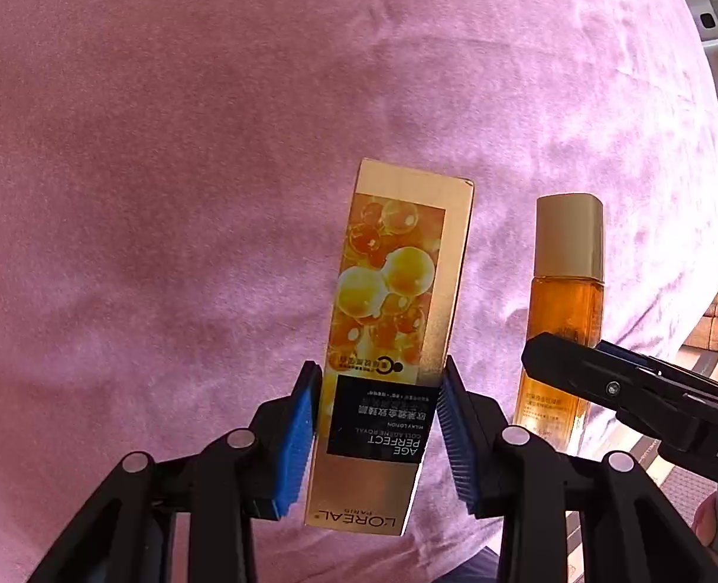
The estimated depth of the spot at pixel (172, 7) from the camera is 0.102 m.
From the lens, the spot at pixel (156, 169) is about 0.115 m away.
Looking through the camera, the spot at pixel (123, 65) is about 0.101 m away.
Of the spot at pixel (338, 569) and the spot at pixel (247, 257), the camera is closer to the spot at pixel (247, 257).
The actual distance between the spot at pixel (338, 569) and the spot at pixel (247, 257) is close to 0.186 m.
